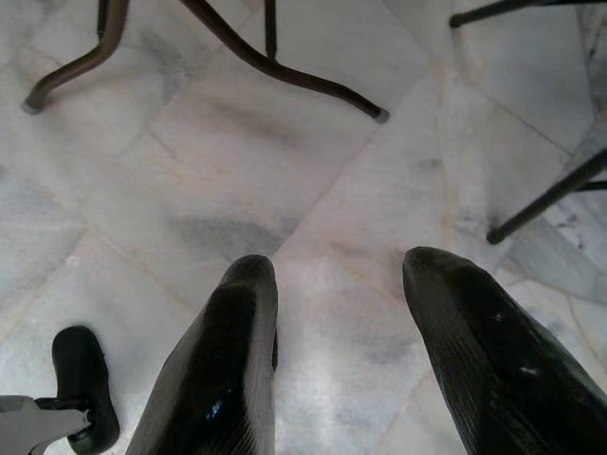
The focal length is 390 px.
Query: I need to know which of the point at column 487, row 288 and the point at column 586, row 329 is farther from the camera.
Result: The point at column 586, row 329 is farther.
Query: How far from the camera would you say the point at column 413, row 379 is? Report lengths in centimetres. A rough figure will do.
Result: That's 63 centimetres.
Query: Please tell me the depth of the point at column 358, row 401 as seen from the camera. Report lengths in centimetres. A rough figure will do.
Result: Estimated at 62 centimetres.
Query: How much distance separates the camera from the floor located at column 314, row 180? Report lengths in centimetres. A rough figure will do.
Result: About 68 centimetres.
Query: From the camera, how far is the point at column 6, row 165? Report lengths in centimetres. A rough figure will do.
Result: Estimated at 66 centimetres.
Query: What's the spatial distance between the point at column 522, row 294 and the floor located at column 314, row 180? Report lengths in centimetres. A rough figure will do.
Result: Approximately 42 centimetres.
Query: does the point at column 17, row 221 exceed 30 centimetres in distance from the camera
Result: yes
